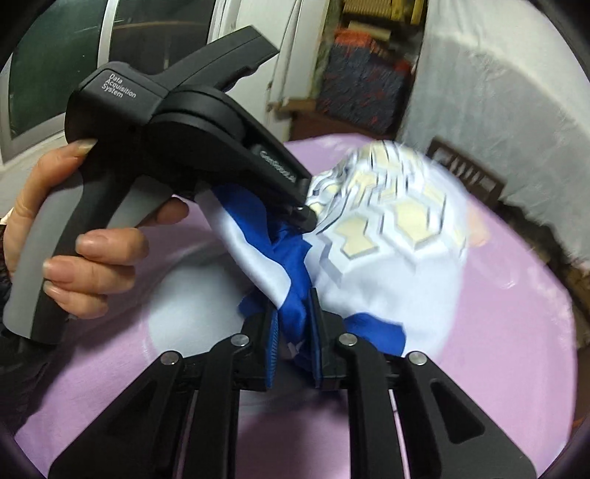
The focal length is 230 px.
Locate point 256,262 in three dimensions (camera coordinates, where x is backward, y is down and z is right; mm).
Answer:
(-109, 10, -18)

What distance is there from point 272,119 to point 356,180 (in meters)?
1.26

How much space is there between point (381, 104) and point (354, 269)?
51.41 inches

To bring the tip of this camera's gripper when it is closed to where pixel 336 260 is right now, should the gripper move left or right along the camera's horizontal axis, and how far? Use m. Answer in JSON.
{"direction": "right", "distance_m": 0.024}

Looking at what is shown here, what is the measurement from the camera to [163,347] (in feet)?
0.40

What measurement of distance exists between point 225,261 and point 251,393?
113 millimetres

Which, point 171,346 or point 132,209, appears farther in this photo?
point 171,346

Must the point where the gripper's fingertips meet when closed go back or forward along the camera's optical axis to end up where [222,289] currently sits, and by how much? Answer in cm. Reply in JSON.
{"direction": "forward", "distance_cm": 3.9}

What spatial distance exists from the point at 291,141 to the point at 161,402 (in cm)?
151.8

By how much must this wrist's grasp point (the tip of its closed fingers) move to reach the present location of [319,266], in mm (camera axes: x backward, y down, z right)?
(-5, -22, 14)

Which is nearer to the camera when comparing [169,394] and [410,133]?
[169,394]

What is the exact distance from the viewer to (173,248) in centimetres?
18.8

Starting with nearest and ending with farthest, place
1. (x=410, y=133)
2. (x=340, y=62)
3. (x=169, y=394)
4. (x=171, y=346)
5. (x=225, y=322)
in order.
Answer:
(x=169, y=394) < (x=171, y=346) < (x=225, y=322) < (x=410, y=133) < (x=340, y=62)

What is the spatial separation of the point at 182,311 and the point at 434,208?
20.7 cm

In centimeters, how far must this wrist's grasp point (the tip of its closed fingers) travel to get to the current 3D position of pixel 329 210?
8.3

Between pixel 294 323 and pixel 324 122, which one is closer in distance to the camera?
pixel 294 323

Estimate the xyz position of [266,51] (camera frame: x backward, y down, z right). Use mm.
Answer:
(-104, -119, -17)

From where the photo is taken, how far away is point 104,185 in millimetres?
76

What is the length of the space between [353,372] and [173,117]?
10.3 cm

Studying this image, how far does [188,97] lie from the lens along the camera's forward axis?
6.4 centimetres

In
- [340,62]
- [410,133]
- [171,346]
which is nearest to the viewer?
[171,346]

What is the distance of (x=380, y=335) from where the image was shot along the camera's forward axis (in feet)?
0.31

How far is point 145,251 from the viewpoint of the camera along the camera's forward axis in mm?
96

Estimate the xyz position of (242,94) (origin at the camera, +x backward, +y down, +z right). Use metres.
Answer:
(-1.001, -0.777, -0.270)

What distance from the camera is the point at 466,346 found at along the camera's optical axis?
162 millimetres

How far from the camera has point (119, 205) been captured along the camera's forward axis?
0.278 ft

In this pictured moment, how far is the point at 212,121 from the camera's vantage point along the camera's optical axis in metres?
0.07
